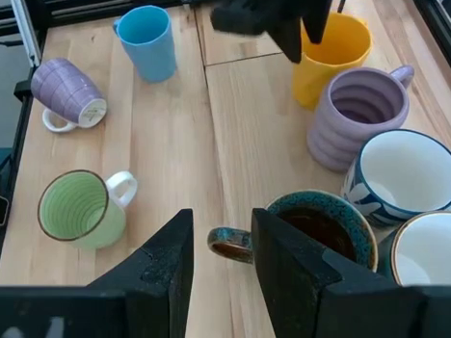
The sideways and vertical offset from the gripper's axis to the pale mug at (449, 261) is 0.19 meters to the right and 0.10 meters down.
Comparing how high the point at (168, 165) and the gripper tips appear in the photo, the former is higher.
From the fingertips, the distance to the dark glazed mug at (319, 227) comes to 0.23 meters.
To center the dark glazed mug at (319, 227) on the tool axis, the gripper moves 0.11 meters to the right and 0.10 meters down.
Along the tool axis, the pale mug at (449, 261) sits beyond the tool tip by 0.11 meters.
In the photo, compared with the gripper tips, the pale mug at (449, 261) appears lower.
